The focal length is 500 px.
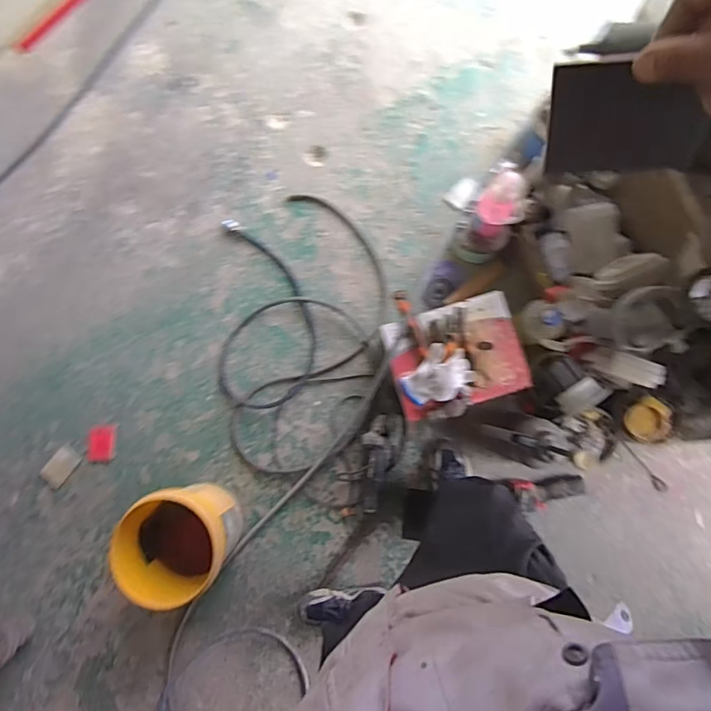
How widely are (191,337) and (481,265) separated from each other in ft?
2.804

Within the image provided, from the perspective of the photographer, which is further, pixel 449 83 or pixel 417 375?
pixel 449 83

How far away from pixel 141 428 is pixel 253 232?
0.667 meters

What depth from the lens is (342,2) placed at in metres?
1.524

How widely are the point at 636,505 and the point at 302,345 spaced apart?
1.011 meters

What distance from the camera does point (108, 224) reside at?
1490mm

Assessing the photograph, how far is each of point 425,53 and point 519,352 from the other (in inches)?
37.97

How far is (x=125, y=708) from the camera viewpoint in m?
1.459

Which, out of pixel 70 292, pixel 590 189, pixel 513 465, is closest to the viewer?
pixel 590 189

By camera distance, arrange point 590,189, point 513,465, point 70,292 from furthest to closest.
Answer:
point 70,292
point 513,465
point 590,189

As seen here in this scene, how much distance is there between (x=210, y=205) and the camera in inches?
58.67

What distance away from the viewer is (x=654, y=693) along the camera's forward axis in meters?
0.198

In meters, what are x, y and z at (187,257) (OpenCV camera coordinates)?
(-0.499, -0.294, 1.460)

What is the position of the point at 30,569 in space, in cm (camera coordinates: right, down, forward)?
(-94.5, 61.8, 145.8)

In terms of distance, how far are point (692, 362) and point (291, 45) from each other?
145.4 centimetres

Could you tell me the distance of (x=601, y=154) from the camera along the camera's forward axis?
849mm

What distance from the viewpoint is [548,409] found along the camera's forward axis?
129.3 cm

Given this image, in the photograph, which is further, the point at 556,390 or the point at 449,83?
the point at 449,83

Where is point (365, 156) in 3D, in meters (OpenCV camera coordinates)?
(0.030, -0.597, 1.465)

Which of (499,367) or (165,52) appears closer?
(499,367)

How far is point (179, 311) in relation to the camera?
1461 millimetres

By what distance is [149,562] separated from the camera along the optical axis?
4.289 ft

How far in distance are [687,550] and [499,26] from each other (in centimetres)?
157.6
